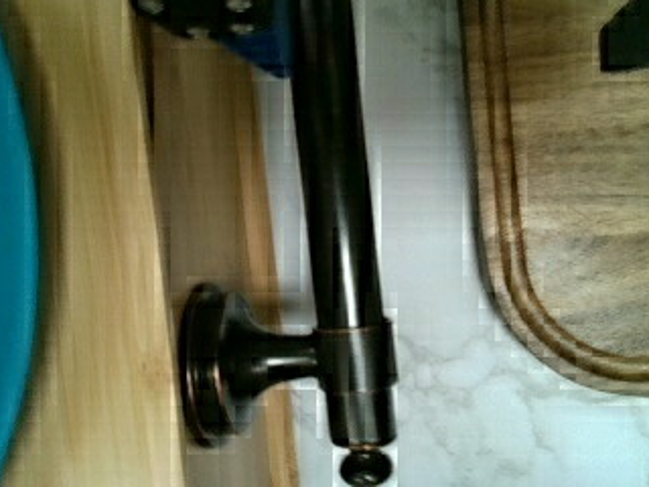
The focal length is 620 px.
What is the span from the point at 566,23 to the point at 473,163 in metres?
0.06

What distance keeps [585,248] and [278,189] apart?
130mm

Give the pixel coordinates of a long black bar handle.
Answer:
[333,203]

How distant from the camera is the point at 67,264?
15.8 centimetres

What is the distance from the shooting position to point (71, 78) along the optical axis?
15.6 cm

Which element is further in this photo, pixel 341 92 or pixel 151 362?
pixel 341 92

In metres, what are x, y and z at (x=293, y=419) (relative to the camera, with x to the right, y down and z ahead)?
(-0.014, 0.079, 0.284)

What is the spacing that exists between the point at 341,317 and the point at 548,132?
12.4 cm

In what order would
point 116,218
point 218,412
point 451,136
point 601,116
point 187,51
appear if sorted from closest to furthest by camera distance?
point 116,218 < point 218,412 < point 187,51 < point 601,116 < point 451,136

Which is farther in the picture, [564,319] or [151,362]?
[564,319]

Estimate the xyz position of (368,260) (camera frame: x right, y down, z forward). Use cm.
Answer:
(1.3, 0.5, 18.9)

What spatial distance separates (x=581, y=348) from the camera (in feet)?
0.82

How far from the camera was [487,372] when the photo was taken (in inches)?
10.71

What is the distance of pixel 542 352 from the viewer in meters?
0.25

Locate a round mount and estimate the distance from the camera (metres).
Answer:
[207,366], 0.183 metres

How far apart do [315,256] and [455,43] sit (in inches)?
5.10

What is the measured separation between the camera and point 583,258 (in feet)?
0.82

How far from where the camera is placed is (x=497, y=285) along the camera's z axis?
0.25 metres

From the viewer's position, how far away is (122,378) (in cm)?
15.8
